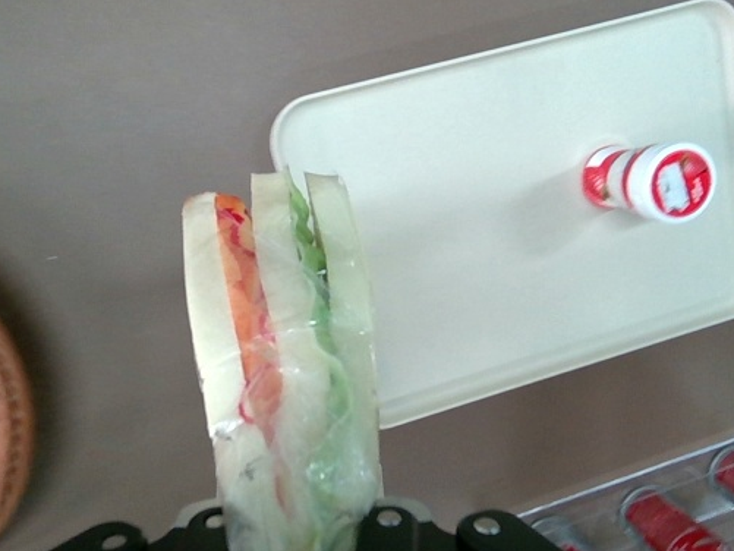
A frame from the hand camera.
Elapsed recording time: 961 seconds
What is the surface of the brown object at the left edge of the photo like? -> The brown object has a textured, bumpy surface along its curved edge.
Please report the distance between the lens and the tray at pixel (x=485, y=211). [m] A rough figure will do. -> 0.45
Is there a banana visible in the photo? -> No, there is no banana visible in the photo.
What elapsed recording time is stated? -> 961 seconds
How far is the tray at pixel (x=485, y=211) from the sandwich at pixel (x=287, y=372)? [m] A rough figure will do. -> 0.34
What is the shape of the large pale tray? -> Rectangular with rounded corners
